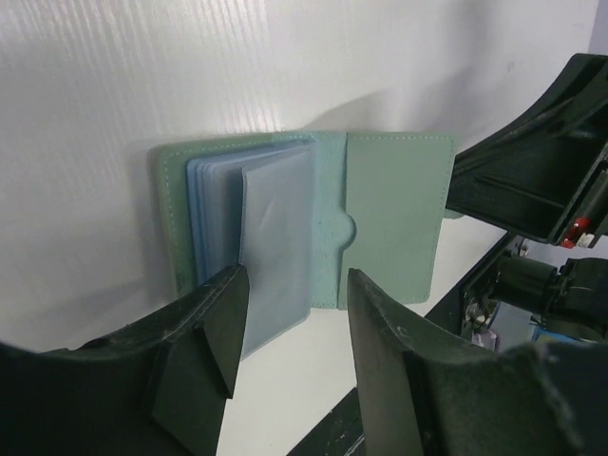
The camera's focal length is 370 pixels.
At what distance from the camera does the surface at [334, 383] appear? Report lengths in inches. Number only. 10.9
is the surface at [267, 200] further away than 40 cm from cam No.
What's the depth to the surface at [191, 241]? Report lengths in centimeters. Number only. 15.4
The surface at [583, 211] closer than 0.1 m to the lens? No.
